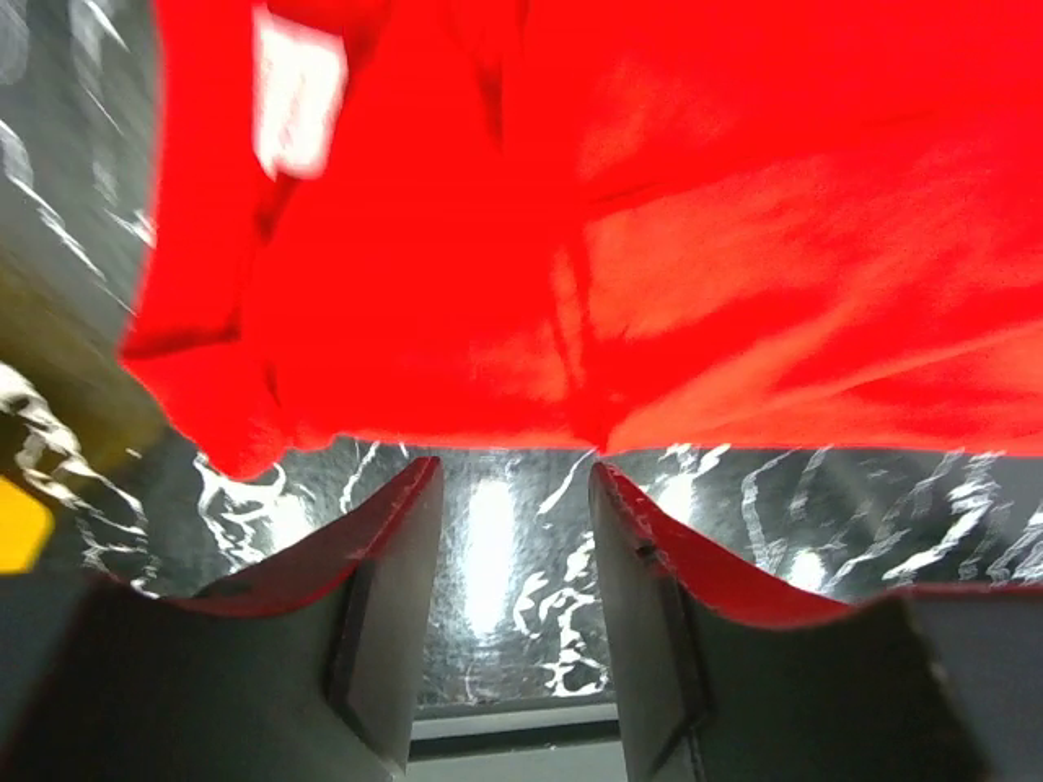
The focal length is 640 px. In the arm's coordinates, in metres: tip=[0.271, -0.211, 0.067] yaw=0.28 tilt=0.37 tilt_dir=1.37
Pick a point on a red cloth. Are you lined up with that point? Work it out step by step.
Red cloth: pixel (616, 227)
Going straight down, the gripper lands at: (490, 381)
Offset right in the picture ≈ 0.033 m
Offset up in the picture ≈ 0.047 m
Picture right, in the arm's axes = (cos(yaw), sin(yaw)) = (cos(0.28), sin(0.28)) = (0.961, 0.276)
Picture up, in the arm's axes = (-sin(yaw), cos(yaw)) = (-0.276, 0.961)
Move = offset right × picture right + offset up × picture up = 0.033 × (0.961, 0.276) + 0.047 × (-0.276, 0.961) = (0.019, 0.054) m
Target = tip + move = (0.271, -0.211) + (0.019, 0.054) = (0.290, -0.157) m
Length of the move = √(0.019² + 0.054²) = 0.057 m
Lined up (within 0.02 m)? 0.057 ≥ 0.02, so no
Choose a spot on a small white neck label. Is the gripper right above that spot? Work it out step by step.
Small white neck label: pixel (299, 61)
Going straight down, the gripper lands at: (490, 381)
Offset right in the picture ≈ -0.039 m
Offset up in the picture ≈ 0.086 m
Picture right, in the arm's axes = (cos(yaw), sin(yaw)) = (cos(0.28), sin(0.28)) = (0.961, 0.276)
Picture up, in the arm's axes = (-sin(yaw), cos(yaw)) = (-0.276, 0.961)
Move = offset right × picture right + offset up × picture up = -0.039 × (0.961, 0.276) + 0.086 × (-0.276, 0.961) = (-0.061, 0.072) m
Target = tip + move = (0.271, -0.211) + (-0.061, 0.072) = (0.210, -0.139) m
Length of the move = √((-0.061)² + 0.072²) = 0.094 m
Lined up (within 0.02 m)? 0.094 ≥ 0.02, so no
